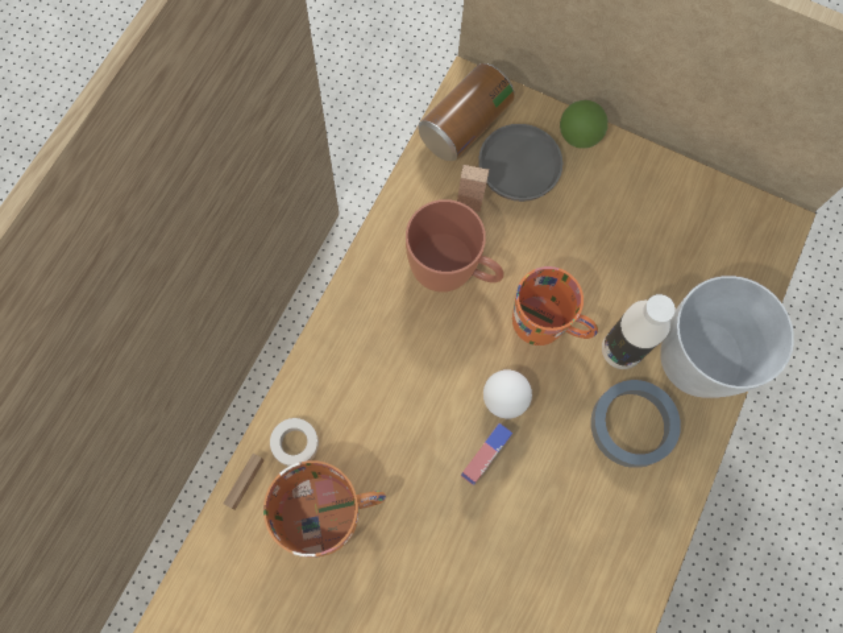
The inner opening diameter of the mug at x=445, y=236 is 3.5 inches.
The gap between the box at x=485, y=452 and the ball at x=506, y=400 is 0.3 inches.
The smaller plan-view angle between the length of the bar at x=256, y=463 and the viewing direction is 23 deg.
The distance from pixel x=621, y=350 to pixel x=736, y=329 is 6.6 inches.
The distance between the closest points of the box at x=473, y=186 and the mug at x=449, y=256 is 1.2 inches.
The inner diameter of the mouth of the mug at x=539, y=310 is 2.8 inches.
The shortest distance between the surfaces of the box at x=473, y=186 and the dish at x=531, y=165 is 0.5 inches.
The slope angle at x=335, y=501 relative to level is 0 deg.
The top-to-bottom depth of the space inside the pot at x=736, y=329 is 4.3 inches.
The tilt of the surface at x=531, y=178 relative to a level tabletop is 0 deg.
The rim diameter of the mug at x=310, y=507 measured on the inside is 3.7 inches.
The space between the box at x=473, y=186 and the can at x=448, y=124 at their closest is 1.5 inches.
